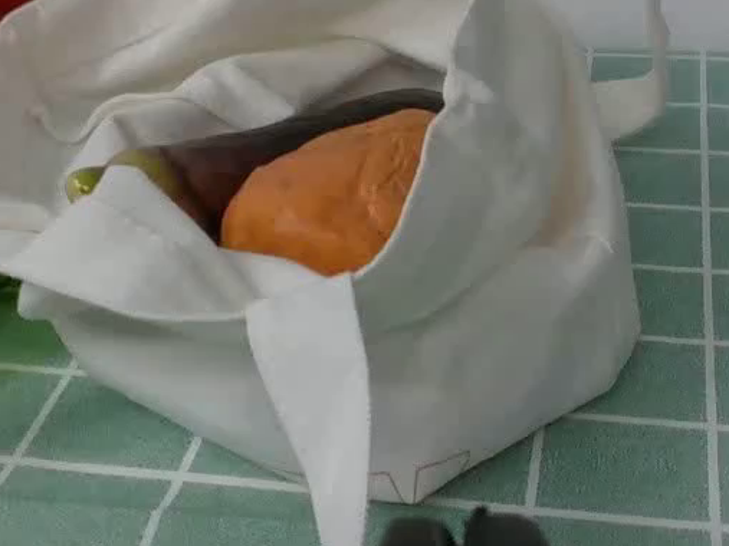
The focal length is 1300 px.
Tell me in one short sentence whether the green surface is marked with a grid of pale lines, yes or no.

Yes, pale lines form a grid across the green surface.

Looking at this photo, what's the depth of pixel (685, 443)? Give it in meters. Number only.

0.344

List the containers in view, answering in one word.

Bag

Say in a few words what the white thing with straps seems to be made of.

Cloth, perhaps canvas

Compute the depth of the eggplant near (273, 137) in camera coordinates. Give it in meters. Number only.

0.394

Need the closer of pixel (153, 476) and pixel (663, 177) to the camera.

pixel (153, 476)

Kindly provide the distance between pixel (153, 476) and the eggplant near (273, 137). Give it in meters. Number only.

0.111

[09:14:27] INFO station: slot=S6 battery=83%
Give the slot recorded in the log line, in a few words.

Slot S6

